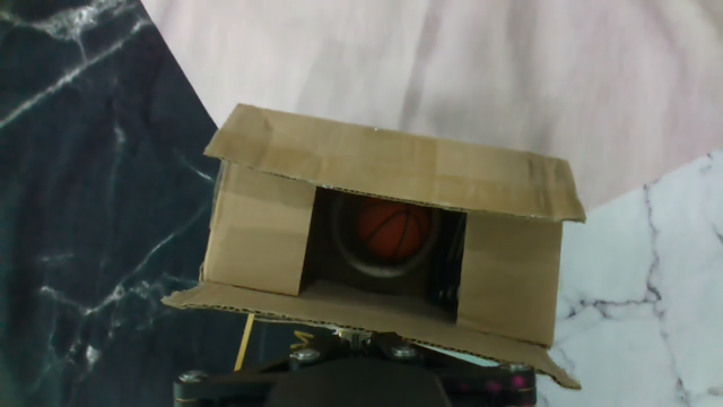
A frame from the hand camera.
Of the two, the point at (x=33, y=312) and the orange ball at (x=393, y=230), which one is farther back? The point at (x=33, y=312)
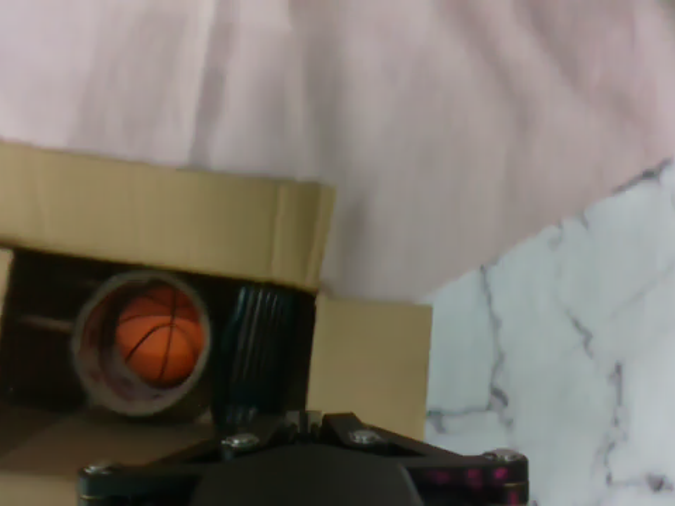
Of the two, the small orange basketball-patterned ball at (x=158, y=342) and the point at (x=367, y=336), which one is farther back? The small orange basketball-patterned ball at (x=158, y=342)
